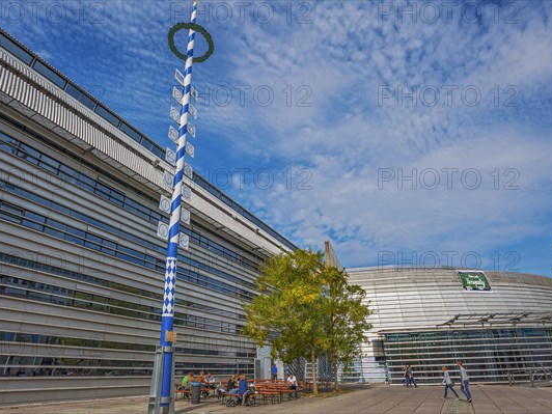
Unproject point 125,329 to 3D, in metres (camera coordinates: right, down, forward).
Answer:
(-7.40, 5.99, 16.70)

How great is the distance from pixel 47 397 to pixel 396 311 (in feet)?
147

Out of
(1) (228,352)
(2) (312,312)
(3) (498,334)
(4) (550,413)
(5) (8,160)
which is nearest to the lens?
(4) (550,413)

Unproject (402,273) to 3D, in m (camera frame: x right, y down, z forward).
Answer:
(19.05, 10.05, 52.18)

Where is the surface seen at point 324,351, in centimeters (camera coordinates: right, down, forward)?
(328, 983, 2343)

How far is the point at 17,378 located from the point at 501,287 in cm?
6148

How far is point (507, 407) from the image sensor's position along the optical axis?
12.5 meters

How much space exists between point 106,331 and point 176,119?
10.1m

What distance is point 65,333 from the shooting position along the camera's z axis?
13.9 metres

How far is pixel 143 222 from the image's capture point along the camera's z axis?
19.1m

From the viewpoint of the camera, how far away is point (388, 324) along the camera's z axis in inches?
1896

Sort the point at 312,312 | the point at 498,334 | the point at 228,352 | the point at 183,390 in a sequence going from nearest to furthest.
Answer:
the point at 183,390 < the point at 312,312 < the point at 228,352 < the point at 498,334

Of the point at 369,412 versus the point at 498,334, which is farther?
the point at 498,334

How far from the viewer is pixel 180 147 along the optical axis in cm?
1450

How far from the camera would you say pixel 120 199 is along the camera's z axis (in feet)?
58.9

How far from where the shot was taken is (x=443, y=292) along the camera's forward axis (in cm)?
5085

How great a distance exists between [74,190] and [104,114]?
4.57m

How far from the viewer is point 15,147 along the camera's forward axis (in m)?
13.2

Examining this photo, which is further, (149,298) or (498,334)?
(498,334)

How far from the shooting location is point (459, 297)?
5103 centimetres

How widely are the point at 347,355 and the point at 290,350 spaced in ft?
12.4

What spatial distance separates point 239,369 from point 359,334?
413 inches

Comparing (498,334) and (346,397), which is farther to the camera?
(498,334)
